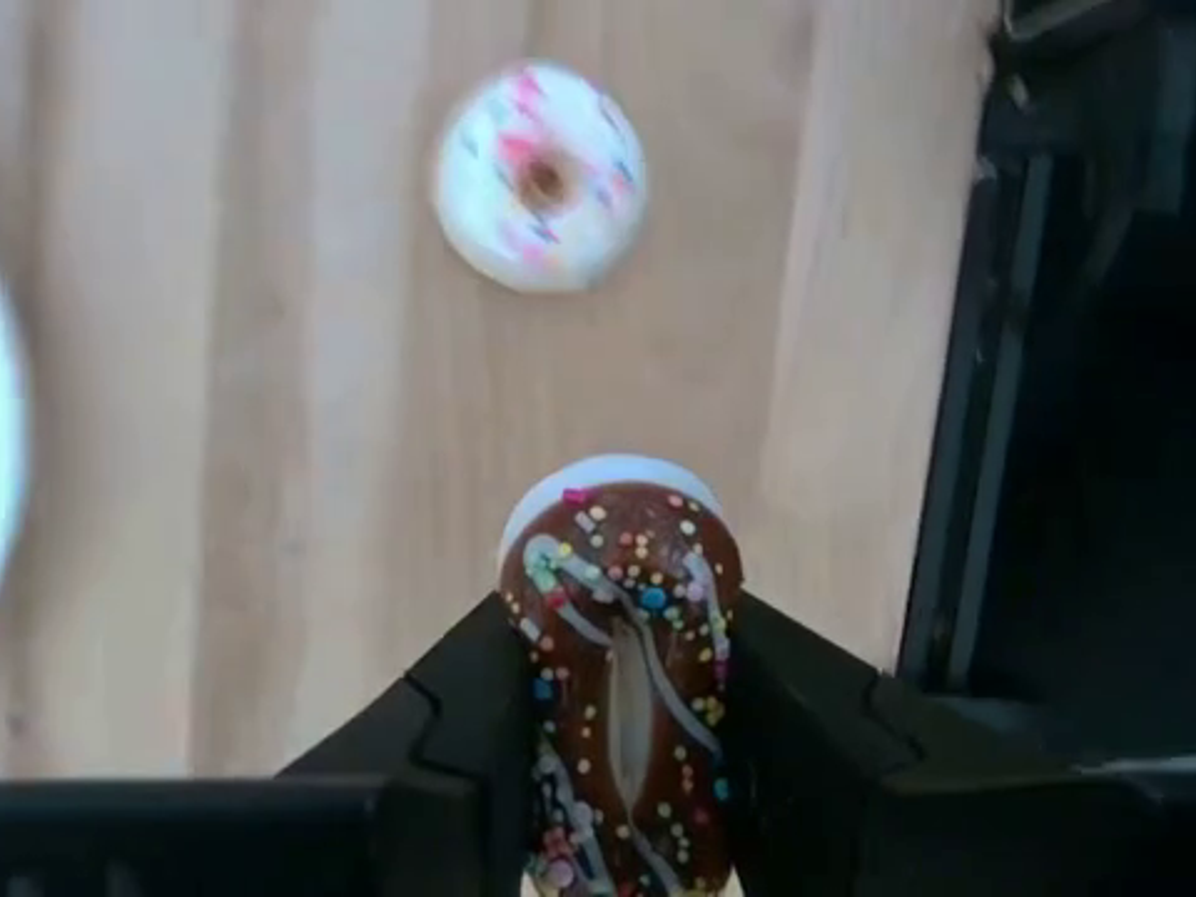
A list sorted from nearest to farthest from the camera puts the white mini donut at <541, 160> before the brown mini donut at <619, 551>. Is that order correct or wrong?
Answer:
wrong
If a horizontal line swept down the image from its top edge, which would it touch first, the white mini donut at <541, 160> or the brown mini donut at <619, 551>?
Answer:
the white mini donut
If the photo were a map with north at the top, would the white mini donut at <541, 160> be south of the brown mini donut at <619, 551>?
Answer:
no
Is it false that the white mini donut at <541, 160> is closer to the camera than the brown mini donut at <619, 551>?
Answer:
yes
